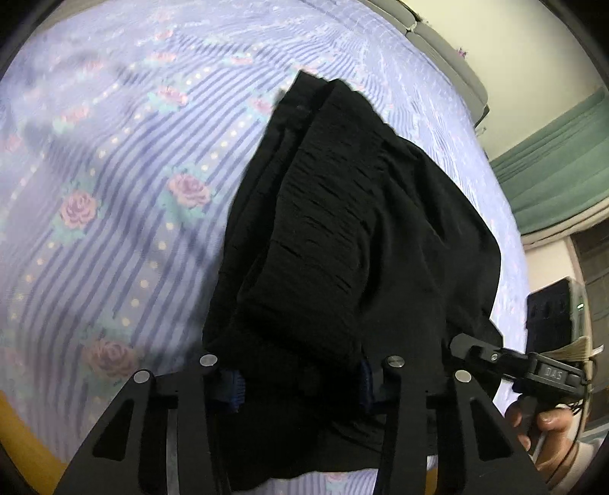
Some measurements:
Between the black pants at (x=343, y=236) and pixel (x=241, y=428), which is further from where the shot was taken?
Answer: the black pants at (x=343, y=236)
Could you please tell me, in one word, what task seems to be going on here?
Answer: Folding
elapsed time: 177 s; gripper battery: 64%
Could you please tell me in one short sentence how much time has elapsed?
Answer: The elapsed time is 177 s.
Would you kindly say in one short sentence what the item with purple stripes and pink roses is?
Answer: It is a patterned bedsheet.
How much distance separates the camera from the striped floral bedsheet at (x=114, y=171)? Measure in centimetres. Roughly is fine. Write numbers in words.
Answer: eight centimetres
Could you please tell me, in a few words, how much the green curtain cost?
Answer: Can't tell from the photo
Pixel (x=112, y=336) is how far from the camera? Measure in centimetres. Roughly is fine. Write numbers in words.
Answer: seven centimetres
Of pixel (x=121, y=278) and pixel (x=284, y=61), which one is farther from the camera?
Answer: pixel (x=284, y=61)
